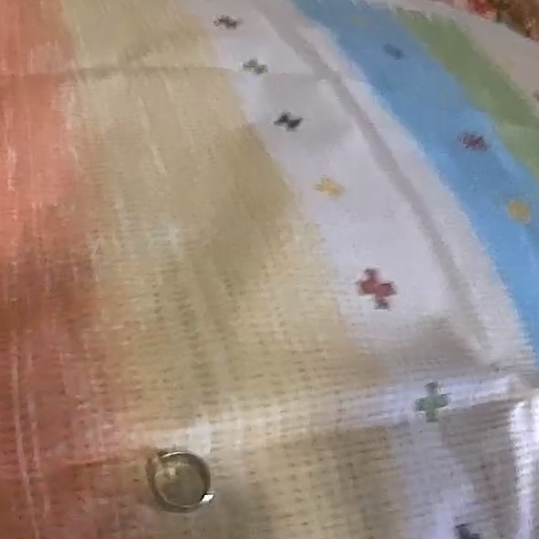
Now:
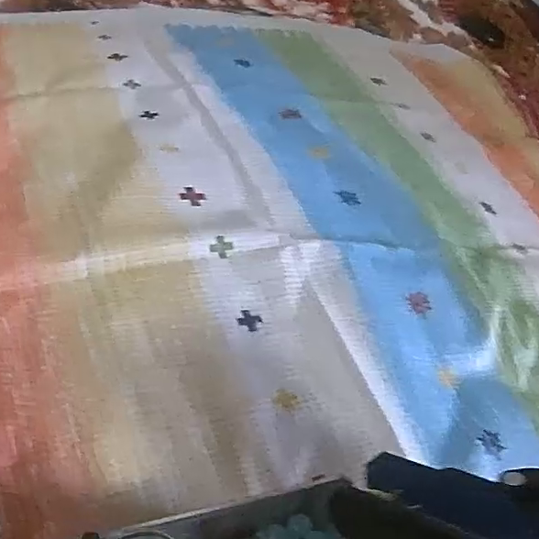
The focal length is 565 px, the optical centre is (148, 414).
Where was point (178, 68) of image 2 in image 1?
[316, 49]
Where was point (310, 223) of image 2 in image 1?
[531, 346]
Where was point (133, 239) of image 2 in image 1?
[289, 378]
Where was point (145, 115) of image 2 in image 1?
[282, 122]
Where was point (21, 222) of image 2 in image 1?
[83, 322]
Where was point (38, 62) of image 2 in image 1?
[108, 21]
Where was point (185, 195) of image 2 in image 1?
[367, 286]
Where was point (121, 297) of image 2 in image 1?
[271, 508]
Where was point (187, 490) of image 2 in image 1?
out of view
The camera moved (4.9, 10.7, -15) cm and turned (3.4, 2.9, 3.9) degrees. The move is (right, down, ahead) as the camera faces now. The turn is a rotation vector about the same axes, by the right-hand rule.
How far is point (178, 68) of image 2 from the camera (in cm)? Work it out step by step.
Match in image 1: (316, 49)
Lens distortion: too large to triangulate
Depth by eye ~ 47.4 cm
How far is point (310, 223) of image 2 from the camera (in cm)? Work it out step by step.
Match in image 1: (531, 346)
Lens distortion: too large to triangulate
Depth by eye ~ 38.1 cm
